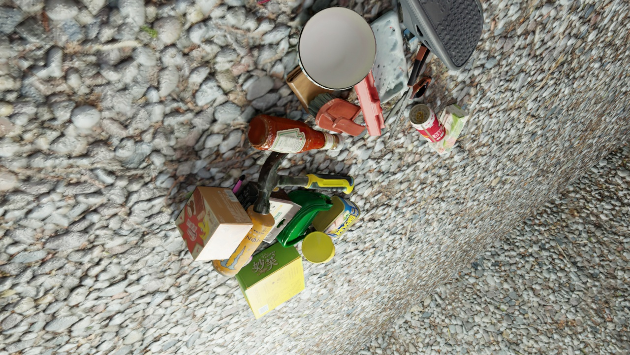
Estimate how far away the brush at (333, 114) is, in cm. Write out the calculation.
Opposite edges: (309, 104), (365, 128)
True size parallel to the image plane ≈ 10.7 cm
Size in pixels = √((365 - 309)² + (128 - 104)²) = 61 px
Focal length ≈ 450 px
Distance from the camera = focal length · true size / size in pixels = 450 · 10.7 / 61 = 78.9 cm
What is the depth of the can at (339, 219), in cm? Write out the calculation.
Opposite edges: (350, 201), (324, 233)
True size parallel to the image plane ≈ 10.3 cm
Size in pixels = √((350 - 324)² + (233 - 201)²) = 41 px
Distance from the camera = focal length · true size / size in pixels = 450 · 10.3 / 41 = 113.0 cm
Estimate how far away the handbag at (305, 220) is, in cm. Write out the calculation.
Opposite edges: (328, 195), (282, 246)
True size parallel to the image plane ≈ 15.1 cm
Size in pixels = √((328 - 282)² + (246 - 195)²) = 69 px
Distance from the camera = focal length · true size / size in pixels = 450 · 15.1 / 69 = 98.5 cm
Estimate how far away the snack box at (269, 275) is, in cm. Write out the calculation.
Opposite edges: (243, 296), (301, 259)
True size parallel to the image plane ≈ 17.4 cm
Size in pixels = √((301 - 243)² + (296 - 259)²) = 69 px
Distance from the camera = focal length · true size / size in pixels = 450 · 17.4 / 69 = 113.5 cm
